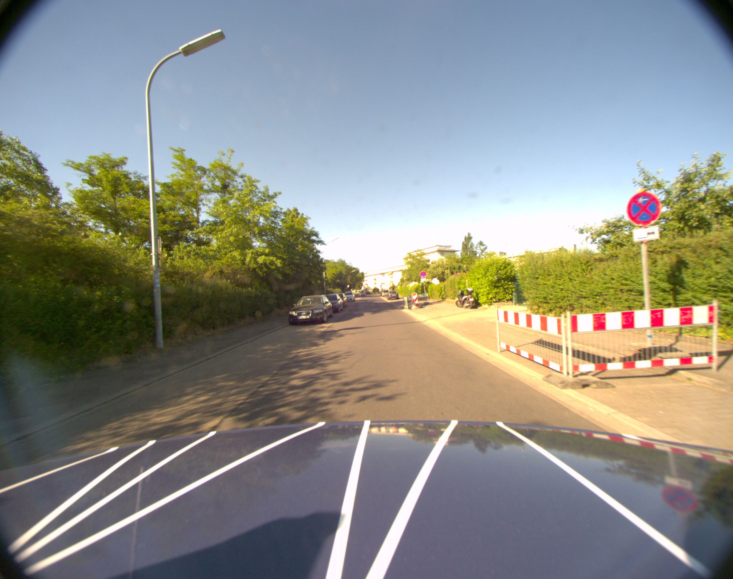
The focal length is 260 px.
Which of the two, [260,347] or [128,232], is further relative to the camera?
[128,232]

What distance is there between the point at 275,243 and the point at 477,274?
12.8 m

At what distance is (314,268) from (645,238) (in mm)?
23236

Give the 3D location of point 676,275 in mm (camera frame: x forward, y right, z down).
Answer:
(5569, 6675, -356)

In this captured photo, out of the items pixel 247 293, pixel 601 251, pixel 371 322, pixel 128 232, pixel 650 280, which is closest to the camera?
pixel 650 280

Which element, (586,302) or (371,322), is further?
(371,322)

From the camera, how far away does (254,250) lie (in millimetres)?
15448

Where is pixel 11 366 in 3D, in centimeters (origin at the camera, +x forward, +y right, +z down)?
(457, -633, 132)

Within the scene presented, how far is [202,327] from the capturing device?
9991 millimetres

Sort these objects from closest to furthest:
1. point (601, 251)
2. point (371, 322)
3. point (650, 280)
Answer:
point (650, 280) < point (601, 251) < point (371, 322)

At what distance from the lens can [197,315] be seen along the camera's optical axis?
911 cm

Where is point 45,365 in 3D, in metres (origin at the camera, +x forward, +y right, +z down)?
(5.07, -6.35, 1.44)

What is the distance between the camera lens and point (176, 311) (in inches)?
328

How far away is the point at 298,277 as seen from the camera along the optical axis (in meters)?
20.8

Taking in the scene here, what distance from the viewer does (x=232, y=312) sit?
11.7 m

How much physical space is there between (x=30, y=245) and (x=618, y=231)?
610 inches

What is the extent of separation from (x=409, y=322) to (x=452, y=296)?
10493 mm

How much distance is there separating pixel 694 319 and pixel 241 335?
12.5 metres

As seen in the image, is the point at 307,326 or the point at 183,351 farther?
the point at 307,326

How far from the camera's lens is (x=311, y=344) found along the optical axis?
8.49 meters

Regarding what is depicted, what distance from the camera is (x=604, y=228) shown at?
7685mm

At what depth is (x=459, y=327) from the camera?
9.54 m

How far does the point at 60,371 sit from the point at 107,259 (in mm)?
3300
